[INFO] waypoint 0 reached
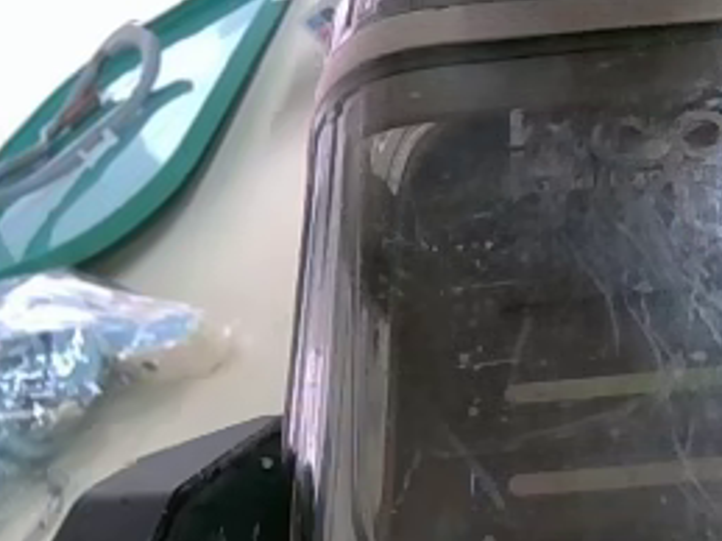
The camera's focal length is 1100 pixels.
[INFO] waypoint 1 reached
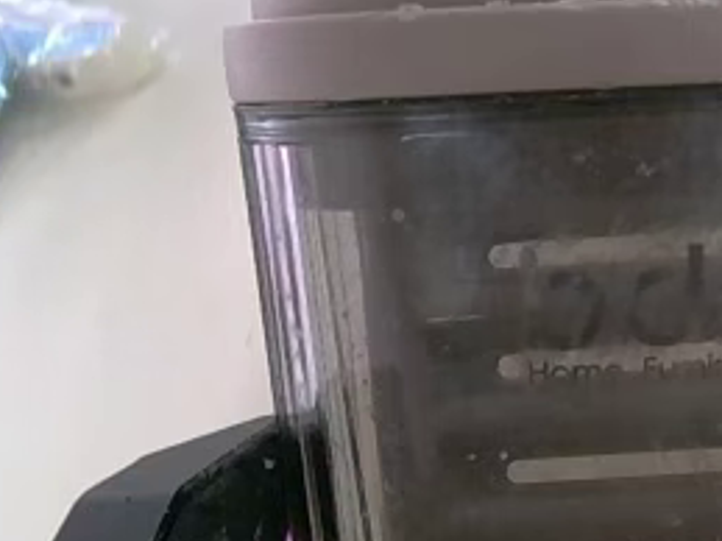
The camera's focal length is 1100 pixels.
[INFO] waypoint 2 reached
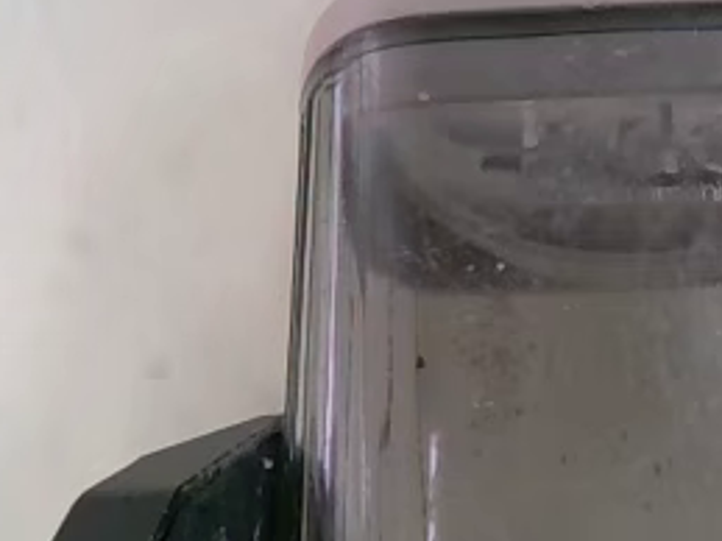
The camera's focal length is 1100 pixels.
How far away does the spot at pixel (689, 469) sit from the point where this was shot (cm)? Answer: 8.6
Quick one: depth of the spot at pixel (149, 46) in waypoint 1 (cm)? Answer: 35.0
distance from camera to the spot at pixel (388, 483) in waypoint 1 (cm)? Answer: 9.3
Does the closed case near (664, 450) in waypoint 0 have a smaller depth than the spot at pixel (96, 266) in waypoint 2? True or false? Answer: true
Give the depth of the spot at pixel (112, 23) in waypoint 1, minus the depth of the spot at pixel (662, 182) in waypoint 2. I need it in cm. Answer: 24.5
